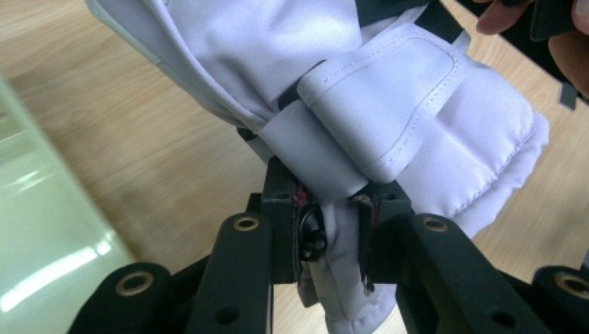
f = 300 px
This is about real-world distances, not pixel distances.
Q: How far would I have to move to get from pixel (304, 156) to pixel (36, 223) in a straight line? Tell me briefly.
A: Around 230 millimeters, point to point.
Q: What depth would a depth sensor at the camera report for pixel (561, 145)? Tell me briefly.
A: It's 354 millimeters away.
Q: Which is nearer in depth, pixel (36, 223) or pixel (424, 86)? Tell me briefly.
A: Pixel (424, 86), by the look of it.
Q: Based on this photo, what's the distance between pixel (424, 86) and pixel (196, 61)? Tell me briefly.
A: 74 millimeters
